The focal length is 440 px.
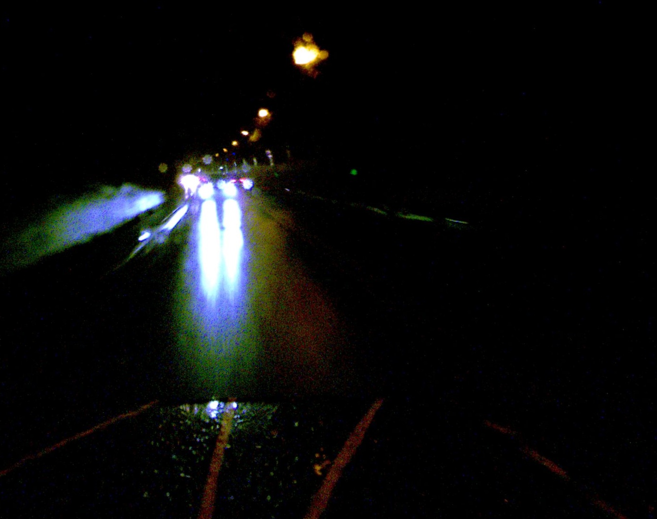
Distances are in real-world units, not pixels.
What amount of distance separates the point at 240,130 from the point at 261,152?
23192 millimetres

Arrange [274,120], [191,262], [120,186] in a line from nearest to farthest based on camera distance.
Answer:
[191,262] < [120,186] < [274,120]

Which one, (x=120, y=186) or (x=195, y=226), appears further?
(x=195, y=226)

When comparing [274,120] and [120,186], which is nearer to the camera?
[120,186]

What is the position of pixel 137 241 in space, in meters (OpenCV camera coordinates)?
(-4.45, -0.34, 9.80)

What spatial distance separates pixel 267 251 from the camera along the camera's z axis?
31.3ft

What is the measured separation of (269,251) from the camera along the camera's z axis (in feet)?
31.3

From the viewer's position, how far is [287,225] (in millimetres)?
14013

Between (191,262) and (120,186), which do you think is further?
(120,186)

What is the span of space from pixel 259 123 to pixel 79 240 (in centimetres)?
2047

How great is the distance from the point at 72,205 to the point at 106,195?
2.66 meters

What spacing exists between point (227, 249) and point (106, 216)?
12.3 feet

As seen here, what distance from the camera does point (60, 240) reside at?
757cm

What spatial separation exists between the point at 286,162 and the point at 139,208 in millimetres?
29272

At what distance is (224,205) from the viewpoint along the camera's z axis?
89.9ft

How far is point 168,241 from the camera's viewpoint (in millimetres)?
10842

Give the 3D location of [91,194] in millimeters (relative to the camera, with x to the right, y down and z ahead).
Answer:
(-5614, -1443, 9555)

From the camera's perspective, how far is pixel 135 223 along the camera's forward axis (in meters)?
13.3

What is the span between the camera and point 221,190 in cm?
2708

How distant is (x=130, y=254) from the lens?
8.39 m

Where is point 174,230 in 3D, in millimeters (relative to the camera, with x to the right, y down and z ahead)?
(-4621, -789, 12789)

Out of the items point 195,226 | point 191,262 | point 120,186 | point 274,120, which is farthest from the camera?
point 274,120

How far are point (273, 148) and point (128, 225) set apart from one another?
3517 cm
